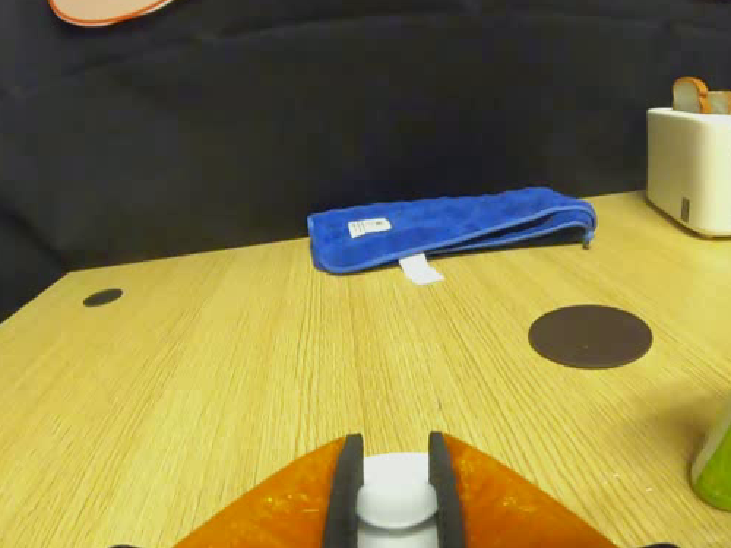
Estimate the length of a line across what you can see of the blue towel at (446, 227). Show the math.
Actual size: about 36.5 cm
Edge pixels: (310, 244), (593, 210)
Size in pixels = sqrt((593 - 310)^2 + (244 - 210)^2) = 285 px
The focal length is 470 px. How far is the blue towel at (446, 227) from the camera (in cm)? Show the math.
Depth = focal length * actual size / size in pixels = 470 * 36.5 / 285 = 60.2 cm
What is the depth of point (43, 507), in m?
0.19
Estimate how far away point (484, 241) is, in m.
0.56
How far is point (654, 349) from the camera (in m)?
0.31
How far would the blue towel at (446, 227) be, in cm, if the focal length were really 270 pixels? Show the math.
Depth = focal length * actual size / size in pixels = 270 * 36.5 / 285 = 34.6 cm
